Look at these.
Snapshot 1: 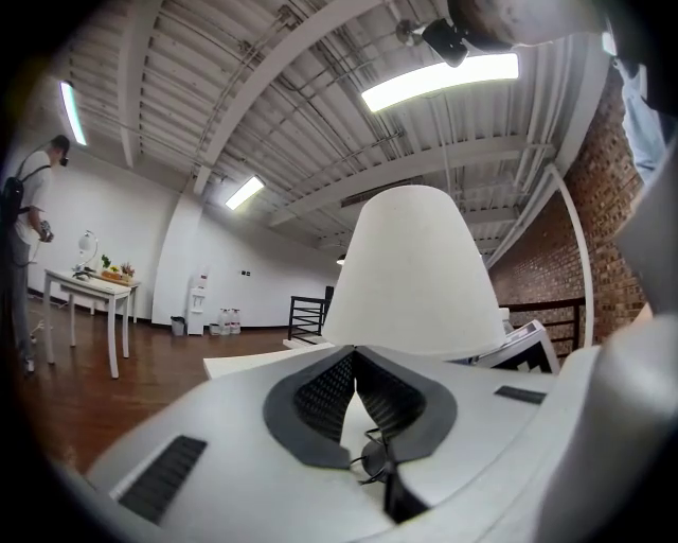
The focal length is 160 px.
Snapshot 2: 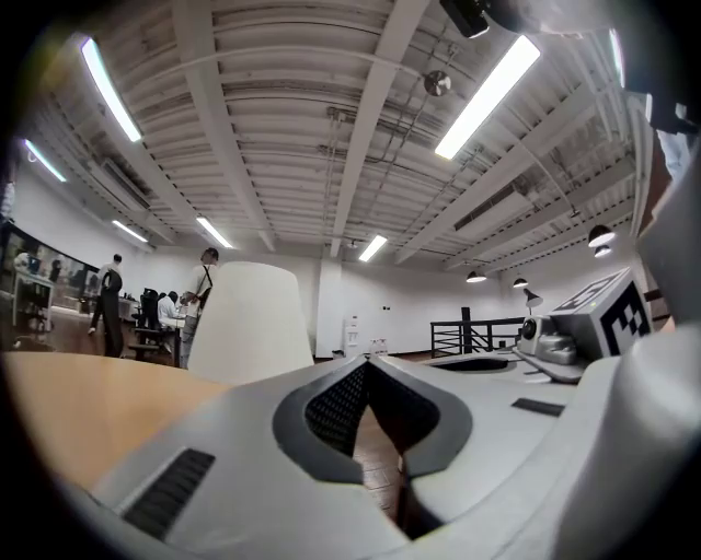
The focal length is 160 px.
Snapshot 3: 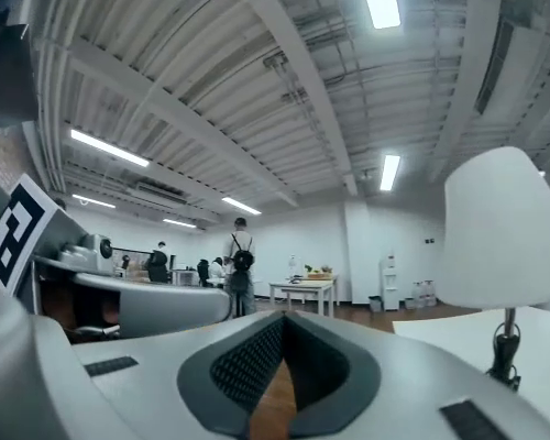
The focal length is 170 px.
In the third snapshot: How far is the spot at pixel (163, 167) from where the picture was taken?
About 2.95 m.
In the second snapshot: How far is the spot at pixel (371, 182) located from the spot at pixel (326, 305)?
About 2.72 m.
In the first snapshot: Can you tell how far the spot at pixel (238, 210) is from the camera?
About 2.96 m.
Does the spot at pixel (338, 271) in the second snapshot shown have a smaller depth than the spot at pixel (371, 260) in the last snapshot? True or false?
False.
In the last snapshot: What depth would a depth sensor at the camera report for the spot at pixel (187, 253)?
About 5.54 m.
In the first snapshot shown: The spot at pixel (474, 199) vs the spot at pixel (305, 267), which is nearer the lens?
The spot at pixel (474, 199).
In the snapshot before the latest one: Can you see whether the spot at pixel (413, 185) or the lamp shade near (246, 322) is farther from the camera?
The spot at pixel (413, 185).
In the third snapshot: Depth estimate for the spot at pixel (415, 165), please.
About 2.72 m.
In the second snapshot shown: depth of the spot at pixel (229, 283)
About 0.19 m.
